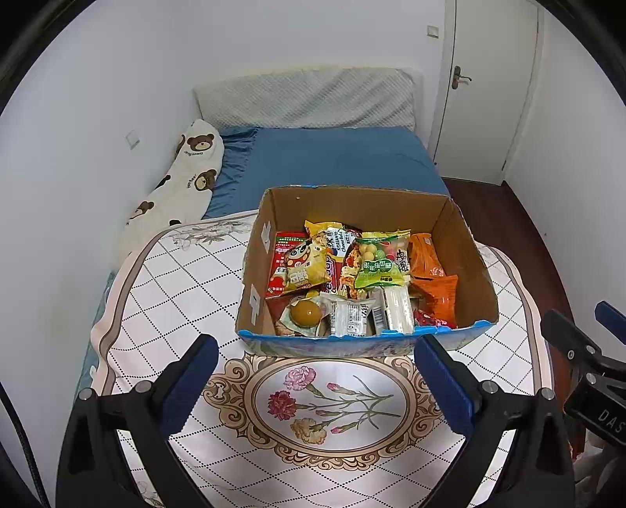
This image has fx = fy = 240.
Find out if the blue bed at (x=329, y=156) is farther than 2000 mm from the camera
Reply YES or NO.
NO
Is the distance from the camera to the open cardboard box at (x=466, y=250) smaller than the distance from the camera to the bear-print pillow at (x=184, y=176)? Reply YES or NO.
YES
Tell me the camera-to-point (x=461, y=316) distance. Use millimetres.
333 mm
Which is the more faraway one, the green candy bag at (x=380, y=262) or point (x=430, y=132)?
point (x=430, y=132)
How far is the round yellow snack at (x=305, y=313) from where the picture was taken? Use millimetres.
326 mm
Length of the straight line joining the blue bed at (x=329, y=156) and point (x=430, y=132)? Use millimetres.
962 mm
